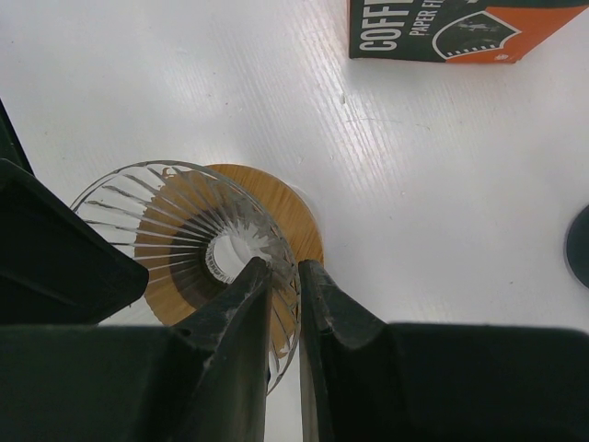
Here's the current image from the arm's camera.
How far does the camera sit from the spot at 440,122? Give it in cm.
Maybe 29.7 cm.

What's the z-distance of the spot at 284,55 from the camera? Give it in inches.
It's roughly 12.0 in from the lens.

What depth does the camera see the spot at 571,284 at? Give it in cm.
The spot at 571,284 sits about 30.0 cm away.

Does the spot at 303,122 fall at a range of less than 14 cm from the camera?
no

